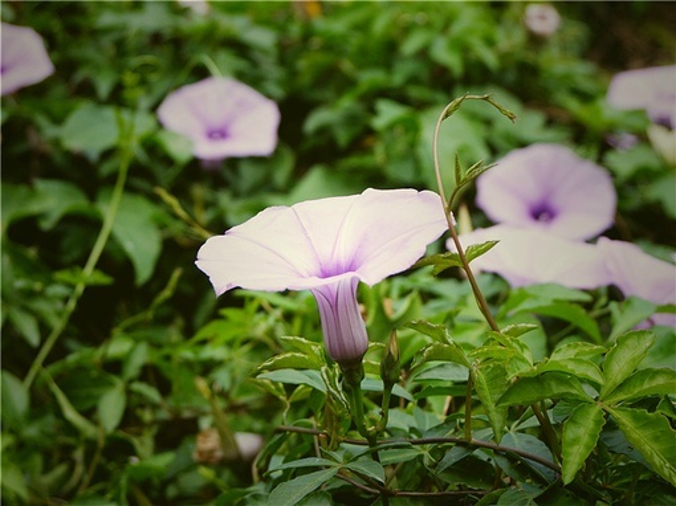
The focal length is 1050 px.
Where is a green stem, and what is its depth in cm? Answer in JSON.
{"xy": [88, 264], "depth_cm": 44.5}
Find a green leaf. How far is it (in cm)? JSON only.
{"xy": [137, 232], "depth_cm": 45.7}
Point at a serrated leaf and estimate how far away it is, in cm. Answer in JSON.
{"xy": [544, 390], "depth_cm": 24.7}
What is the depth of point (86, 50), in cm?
52.7
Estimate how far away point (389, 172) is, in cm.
50.3
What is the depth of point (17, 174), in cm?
49.1
